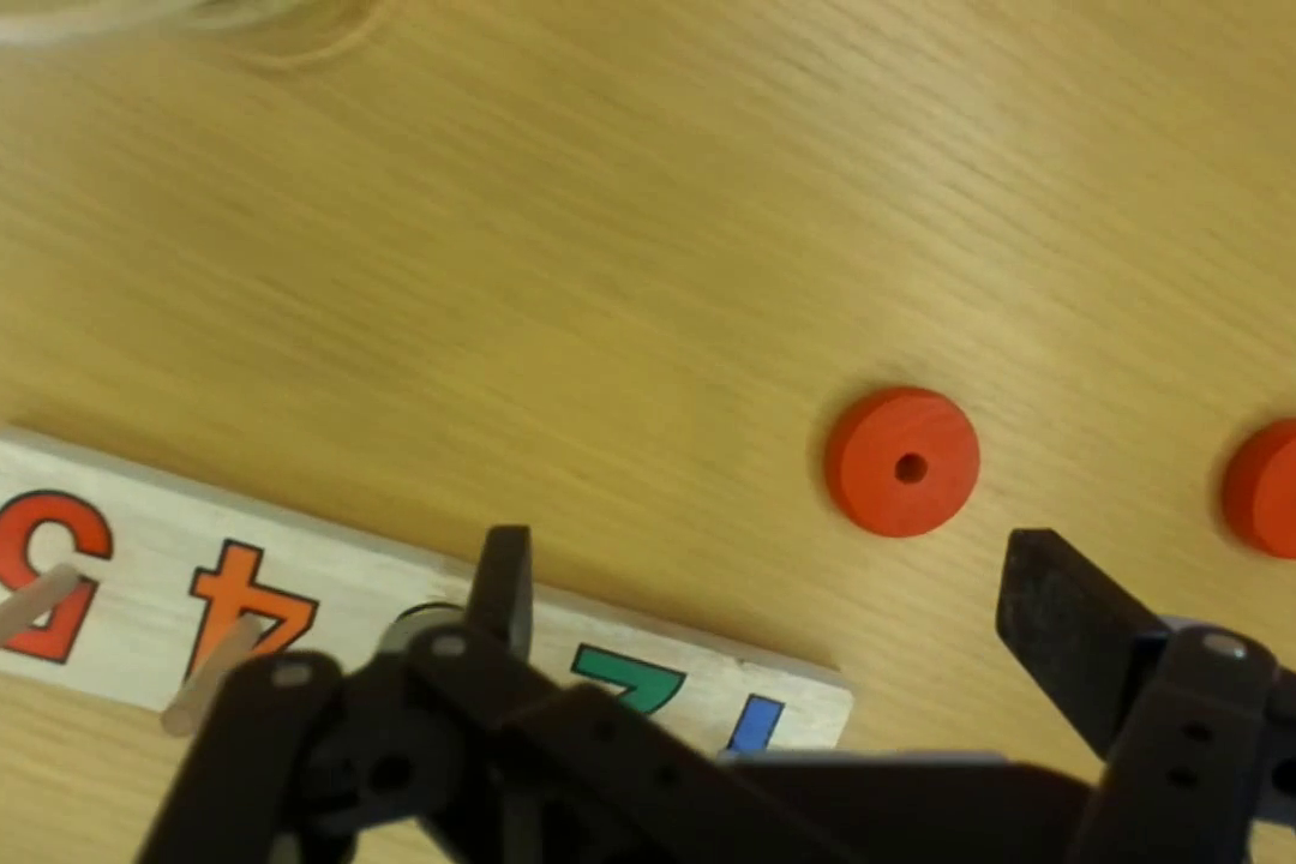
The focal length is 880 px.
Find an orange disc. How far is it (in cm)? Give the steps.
Pixel: (901, 454)
Edges: (825, 462), (979, 462)
Size in the image = 979 - 825 = 154 px
Physical size ≈ 3.7 cm
Depth = focal length × physical size / size in the image = 880 × 3.7 / 154 = 21.1 cm
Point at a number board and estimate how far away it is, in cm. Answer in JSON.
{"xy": [192, 556], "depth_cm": 20.0}
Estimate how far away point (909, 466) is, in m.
0.217
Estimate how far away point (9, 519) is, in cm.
19.5
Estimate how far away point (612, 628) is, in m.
0.214
